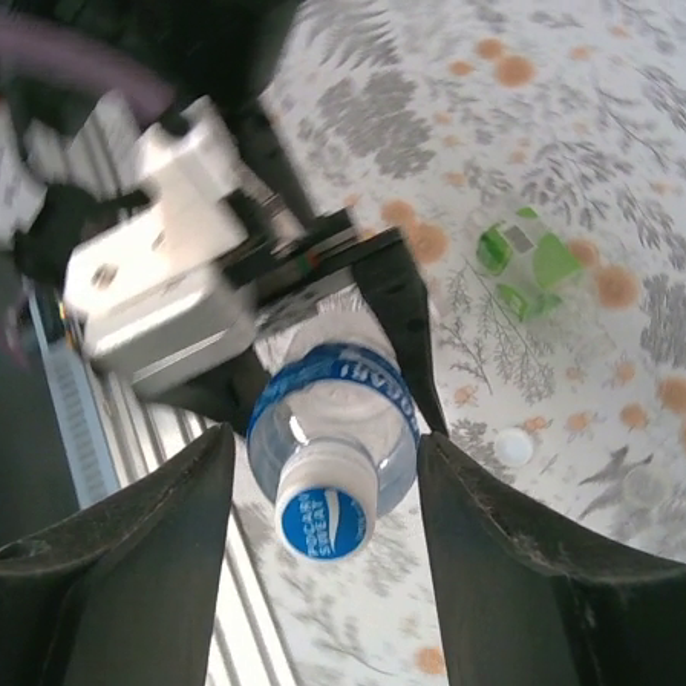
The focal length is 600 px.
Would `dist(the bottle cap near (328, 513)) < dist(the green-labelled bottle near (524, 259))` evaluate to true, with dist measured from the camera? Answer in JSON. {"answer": "yes"}
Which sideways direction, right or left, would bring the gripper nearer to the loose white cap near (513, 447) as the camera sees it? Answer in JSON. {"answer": "right"}
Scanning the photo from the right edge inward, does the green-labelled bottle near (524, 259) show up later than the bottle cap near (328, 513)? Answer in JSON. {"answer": "no"}
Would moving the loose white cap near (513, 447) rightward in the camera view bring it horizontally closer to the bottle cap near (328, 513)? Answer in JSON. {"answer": "no"}
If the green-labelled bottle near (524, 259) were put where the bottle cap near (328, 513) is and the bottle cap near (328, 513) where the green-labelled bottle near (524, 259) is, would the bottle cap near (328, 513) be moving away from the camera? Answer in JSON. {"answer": "yes"}
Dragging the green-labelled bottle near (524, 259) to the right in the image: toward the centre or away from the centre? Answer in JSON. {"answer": "away from the centre"}
